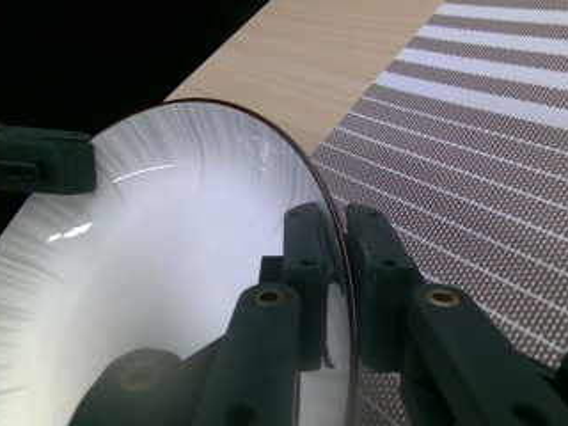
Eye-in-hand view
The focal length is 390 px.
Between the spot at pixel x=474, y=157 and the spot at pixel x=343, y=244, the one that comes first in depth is the spot at pixel x=343, y=244.
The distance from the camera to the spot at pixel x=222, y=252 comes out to 16.5 cm.
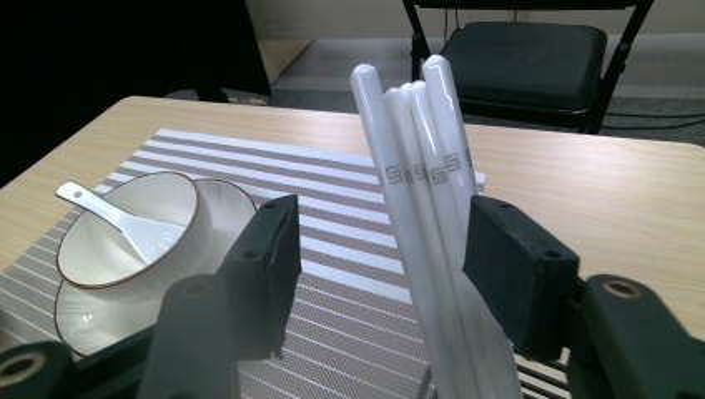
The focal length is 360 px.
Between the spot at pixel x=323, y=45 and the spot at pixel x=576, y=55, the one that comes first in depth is the spot at pixel x=576, y=55.
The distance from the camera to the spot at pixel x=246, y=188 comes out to 39.9 cm.
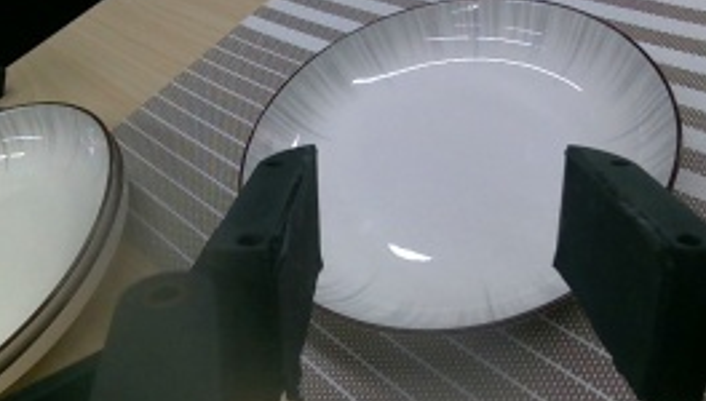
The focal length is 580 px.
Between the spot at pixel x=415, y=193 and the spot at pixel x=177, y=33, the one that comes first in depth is the spot at pixel x=415, y=193.
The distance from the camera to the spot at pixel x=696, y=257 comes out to 6.8 cm.
